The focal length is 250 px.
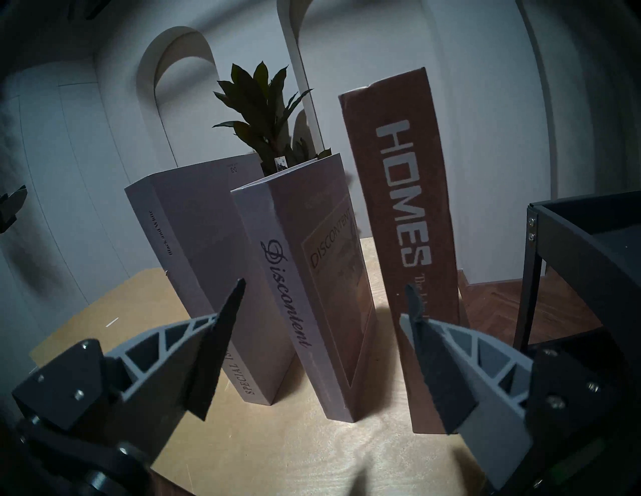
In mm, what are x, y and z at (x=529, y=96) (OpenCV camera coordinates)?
(1081, -782, 977)

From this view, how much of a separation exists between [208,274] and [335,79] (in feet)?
5.298

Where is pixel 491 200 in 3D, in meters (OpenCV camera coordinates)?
(0.975, -0.273, 1.266)

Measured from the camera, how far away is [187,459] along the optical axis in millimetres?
222

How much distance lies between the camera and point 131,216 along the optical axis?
194.5cm

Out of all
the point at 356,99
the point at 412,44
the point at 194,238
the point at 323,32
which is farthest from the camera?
the point at 323,32

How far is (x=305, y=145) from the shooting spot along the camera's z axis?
1.400 m

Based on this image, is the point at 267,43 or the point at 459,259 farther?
the point at 459,259

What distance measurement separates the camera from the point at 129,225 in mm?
1922

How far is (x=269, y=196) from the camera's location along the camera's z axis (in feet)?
0.465

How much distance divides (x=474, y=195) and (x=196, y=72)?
6.790ft

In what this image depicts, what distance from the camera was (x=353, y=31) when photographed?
4.107 feet

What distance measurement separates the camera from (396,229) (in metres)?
0.125

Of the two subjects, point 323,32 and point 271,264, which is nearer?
point 271,264

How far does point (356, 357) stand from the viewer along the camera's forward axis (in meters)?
0.250

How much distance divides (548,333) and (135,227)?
2.937 m

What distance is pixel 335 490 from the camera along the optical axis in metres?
0.172

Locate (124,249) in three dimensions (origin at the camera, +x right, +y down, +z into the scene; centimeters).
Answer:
(-160.4, -0.1, 185.5)

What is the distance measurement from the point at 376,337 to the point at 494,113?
1.385 m

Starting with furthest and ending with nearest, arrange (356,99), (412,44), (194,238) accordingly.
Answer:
(412,44), (194,238), (356,99)

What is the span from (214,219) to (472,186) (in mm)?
1447

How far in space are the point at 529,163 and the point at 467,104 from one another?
1.520 ft

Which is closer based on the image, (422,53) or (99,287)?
(422,53)
